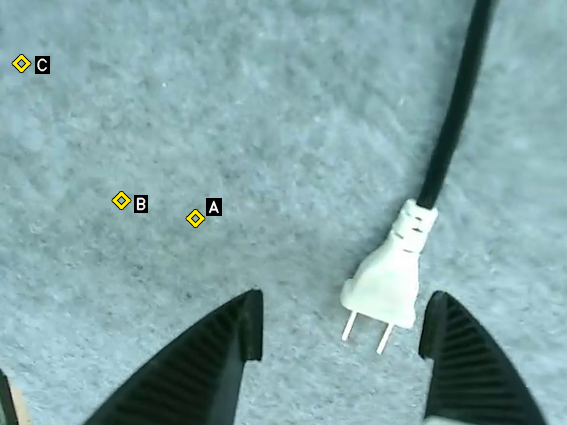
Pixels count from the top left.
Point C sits 138 mm from the camera.
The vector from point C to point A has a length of 71 mm.
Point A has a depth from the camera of 154 mm.
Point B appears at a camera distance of 156 mm.
